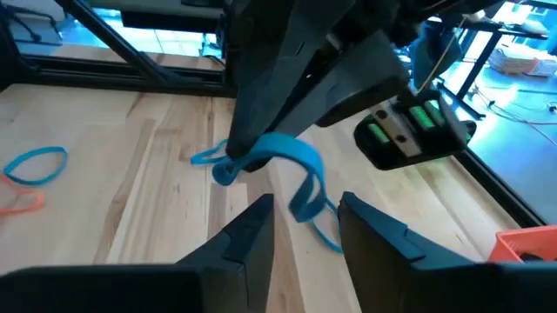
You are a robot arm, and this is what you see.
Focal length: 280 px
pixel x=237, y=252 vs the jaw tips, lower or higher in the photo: Lower.
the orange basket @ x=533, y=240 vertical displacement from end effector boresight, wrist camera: Down by 132 mm.
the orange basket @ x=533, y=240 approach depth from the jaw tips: 151 mm.
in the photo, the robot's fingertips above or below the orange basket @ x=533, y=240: Above.
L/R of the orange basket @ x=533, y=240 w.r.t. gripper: Right.
